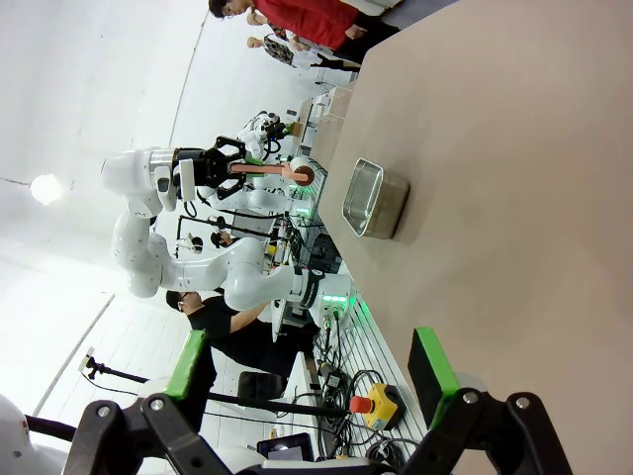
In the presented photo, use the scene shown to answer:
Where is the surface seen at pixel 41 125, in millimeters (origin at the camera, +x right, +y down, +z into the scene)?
(-3590, -1542, 3513)

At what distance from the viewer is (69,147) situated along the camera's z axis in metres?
3.764

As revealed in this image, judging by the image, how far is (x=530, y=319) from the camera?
0.934 feet

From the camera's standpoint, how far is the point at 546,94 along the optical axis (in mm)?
306

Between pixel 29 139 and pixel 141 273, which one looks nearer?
pixel 141 273

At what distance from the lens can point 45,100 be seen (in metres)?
3.411

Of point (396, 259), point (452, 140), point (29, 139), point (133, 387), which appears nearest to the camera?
point (452, 140)

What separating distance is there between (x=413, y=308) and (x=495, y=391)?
20.3cm

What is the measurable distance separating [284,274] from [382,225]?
1.847ft

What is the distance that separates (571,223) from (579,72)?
155mm

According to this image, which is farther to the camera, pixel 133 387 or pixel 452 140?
pixel 133 387

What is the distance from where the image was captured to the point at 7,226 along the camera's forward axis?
380.1 cm

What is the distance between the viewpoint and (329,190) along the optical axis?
1156 millimetres

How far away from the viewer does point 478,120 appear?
1.412ft

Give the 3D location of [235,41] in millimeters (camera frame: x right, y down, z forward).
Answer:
(-982, -2444, 3801)

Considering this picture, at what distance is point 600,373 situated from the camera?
19.5 centimetres

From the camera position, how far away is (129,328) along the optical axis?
3.377 metres

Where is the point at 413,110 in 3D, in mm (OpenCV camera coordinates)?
(185, -256, 643)

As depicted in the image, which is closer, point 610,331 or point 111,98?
point 610,331

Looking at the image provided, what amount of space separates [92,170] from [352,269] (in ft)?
14.703

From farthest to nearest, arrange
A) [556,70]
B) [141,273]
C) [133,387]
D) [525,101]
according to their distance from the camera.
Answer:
1. [133,387]
2. [141,273]
3. [525,101]
4. [556,70]

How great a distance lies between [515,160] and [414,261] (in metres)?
0.225

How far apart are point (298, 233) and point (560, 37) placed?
85.40 inches
